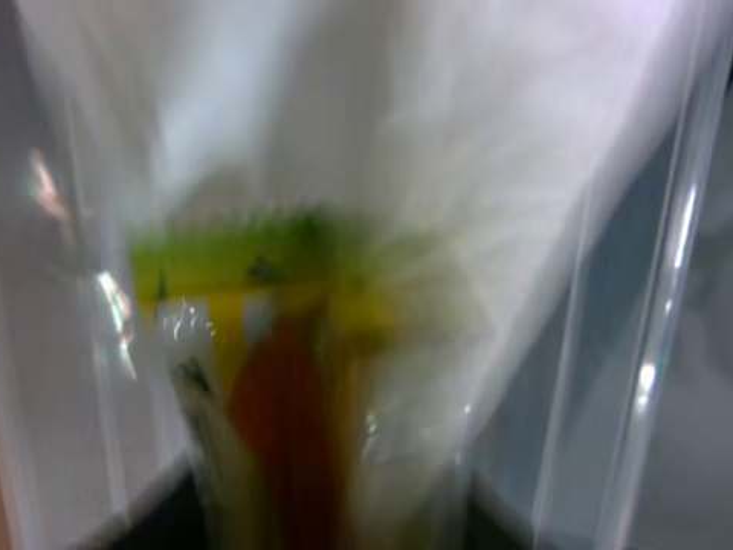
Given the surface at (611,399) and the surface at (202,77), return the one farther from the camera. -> surface at (611,399)
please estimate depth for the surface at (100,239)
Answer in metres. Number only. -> 0.198
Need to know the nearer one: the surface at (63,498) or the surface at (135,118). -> surface at (135,118)
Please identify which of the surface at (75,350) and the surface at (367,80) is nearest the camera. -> surface at (367,80)
